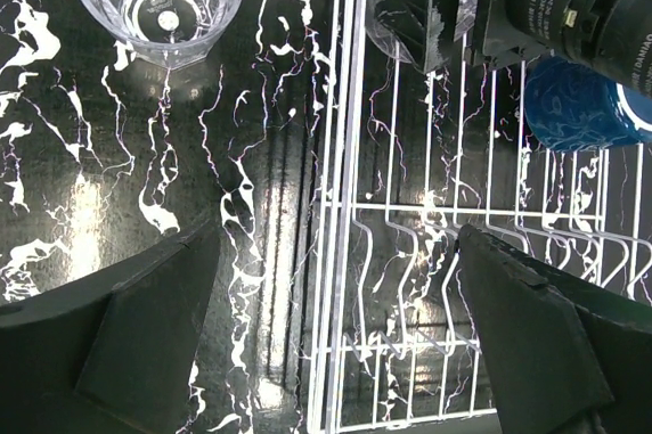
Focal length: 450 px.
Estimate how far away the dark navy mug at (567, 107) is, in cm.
36.0
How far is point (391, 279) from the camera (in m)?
0.368
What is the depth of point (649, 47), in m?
0.167
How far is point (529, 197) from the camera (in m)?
0.415
